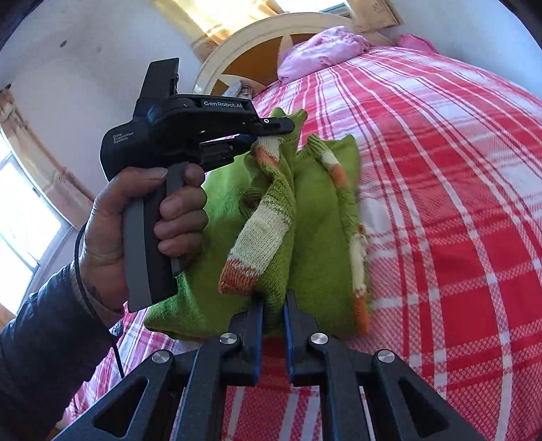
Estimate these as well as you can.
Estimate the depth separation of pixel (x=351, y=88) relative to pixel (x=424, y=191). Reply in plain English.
It's 11.9 inches deeper.

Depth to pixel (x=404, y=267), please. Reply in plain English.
The depth is 5.0 inches.

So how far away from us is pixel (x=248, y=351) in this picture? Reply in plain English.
Roughly 2.7 inches.

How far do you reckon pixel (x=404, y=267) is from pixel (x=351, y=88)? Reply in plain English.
Approximately 20.0 inches.

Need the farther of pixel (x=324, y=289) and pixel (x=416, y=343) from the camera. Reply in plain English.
I'd go with pixel (x=324, y=289).

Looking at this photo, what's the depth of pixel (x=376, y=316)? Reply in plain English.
About 4.5 inches from the camera.

